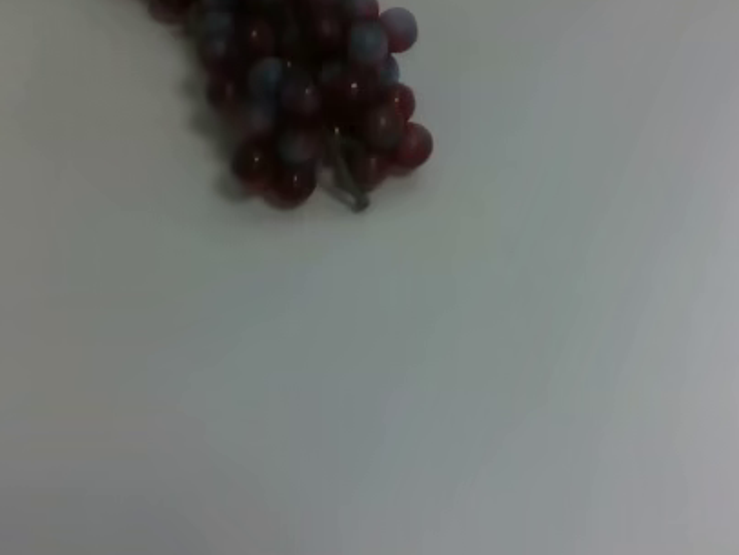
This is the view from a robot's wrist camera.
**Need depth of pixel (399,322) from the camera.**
The depth is 42.1 centimeters.

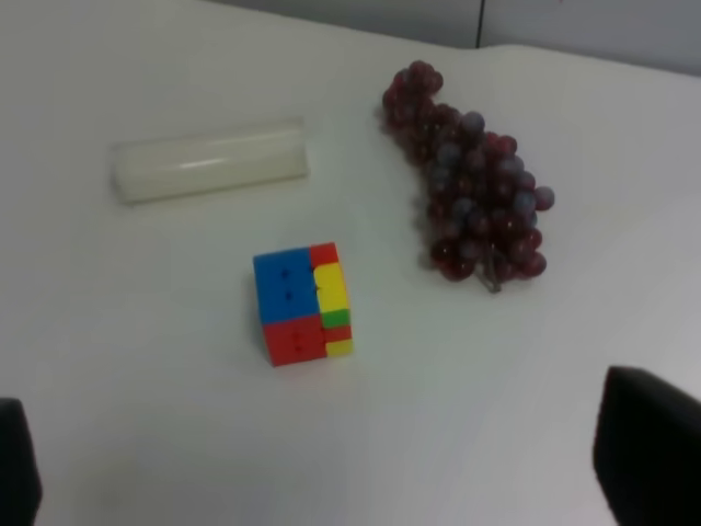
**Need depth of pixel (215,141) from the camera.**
The depth is 52.9 centimeters.

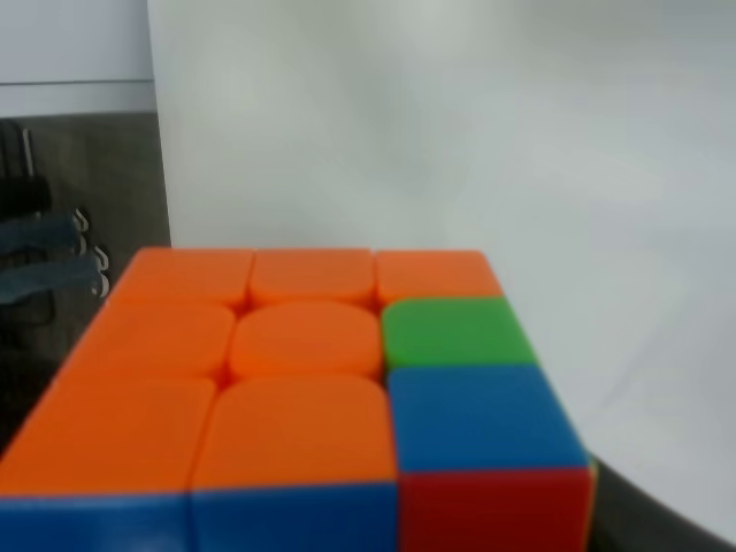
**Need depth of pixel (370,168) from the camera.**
The depth is 47.7 centimeters.

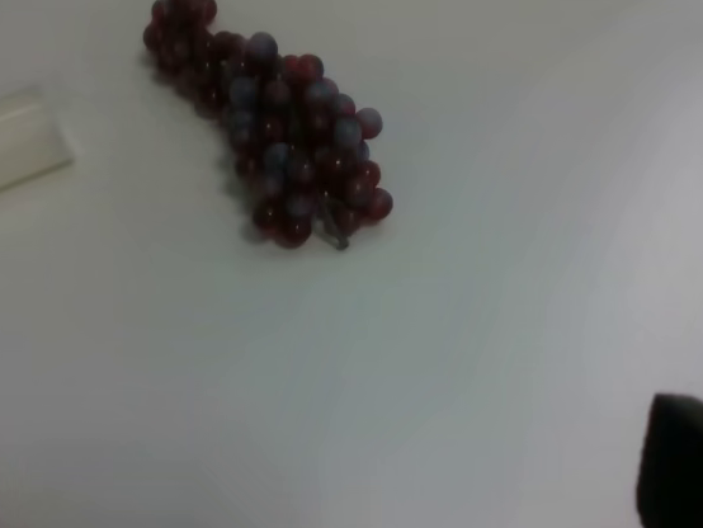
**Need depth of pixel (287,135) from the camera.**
The depth is 45.2 centimeters.

